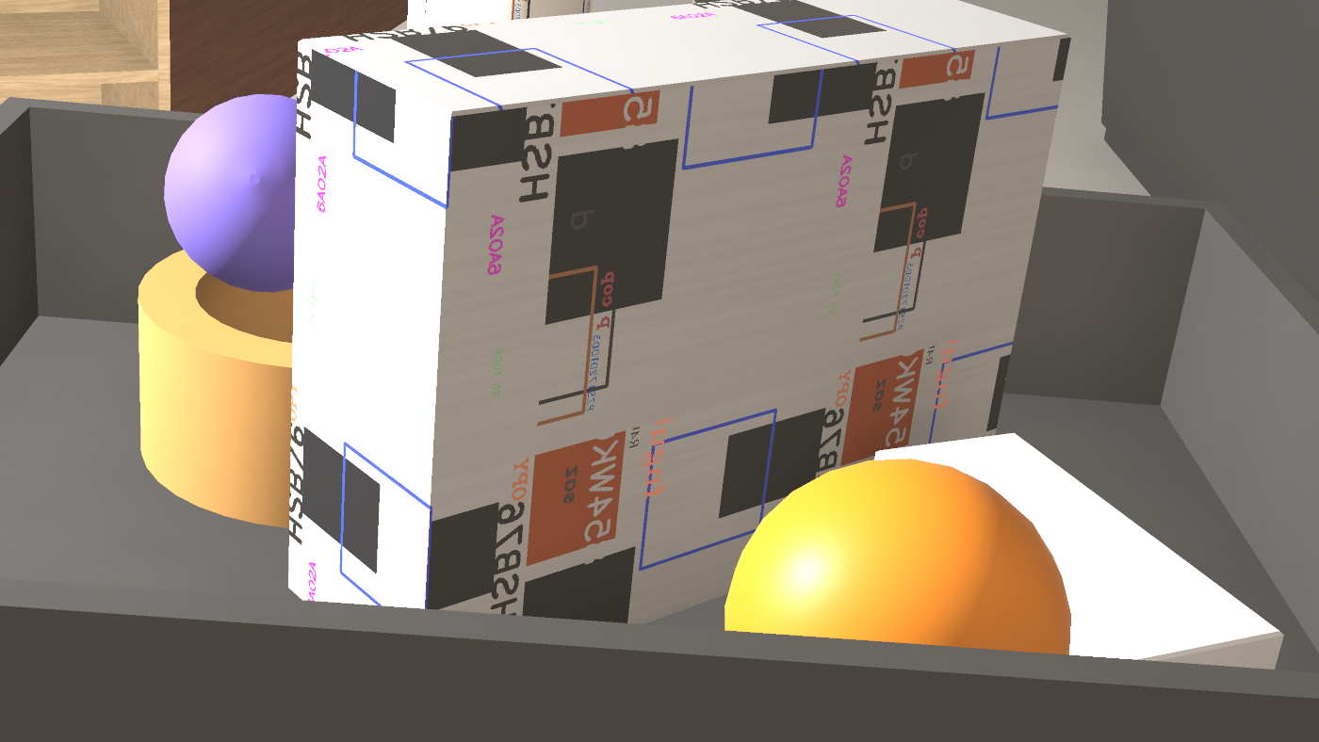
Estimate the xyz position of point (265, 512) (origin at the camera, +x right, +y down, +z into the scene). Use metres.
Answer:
(-0.107, 0.038, 0.498)

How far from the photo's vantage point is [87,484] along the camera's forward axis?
51.0 cm

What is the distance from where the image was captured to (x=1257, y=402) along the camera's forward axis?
1.798 ft

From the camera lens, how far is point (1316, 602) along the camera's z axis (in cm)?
49.6

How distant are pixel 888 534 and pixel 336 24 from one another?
11.627 feet

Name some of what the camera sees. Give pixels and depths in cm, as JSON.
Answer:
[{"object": "ball", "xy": [237, 192], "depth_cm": 50.0}]

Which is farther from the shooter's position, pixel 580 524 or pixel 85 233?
pixel 85 233

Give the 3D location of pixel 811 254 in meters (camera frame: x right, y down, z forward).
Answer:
(0.038, -0.029, 0.459)

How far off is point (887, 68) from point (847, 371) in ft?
0.271

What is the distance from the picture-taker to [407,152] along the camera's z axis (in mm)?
386

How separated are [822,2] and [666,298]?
0.117 metres

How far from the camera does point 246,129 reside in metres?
0.504

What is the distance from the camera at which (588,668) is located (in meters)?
0.329

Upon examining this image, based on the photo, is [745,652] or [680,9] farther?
[680,9]

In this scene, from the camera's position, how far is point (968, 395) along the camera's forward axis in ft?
1.727

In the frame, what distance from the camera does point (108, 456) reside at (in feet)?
1.727

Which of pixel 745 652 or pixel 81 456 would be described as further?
pixel 81 456

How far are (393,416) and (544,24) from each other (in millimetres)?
106
